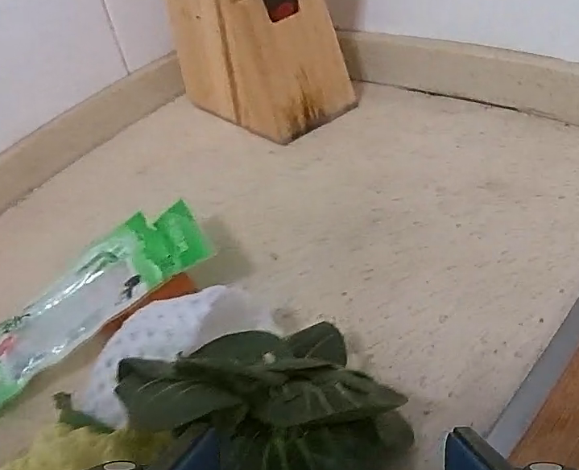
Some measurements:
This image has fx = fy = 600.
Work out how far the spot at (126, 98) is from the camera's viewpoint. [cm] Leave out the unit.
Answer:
54.5
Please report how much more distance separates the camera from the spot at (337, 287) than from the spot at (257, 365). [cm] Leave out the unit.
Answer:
11.8
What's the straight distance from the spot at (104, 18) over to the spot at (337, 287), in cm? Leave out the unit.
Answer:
36.9
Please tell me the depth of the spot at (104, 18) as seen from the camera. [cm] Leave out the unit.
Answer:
51.7
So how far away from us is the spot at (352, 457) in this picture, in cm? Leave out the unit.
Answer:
17.6
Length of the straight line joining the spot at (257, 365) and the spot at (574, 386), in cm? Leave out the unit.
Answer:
11.4
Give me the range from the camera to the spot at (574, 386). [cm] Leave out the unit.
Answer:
19.6
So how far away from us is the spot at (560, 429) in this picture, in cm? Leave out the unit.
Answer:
18.3
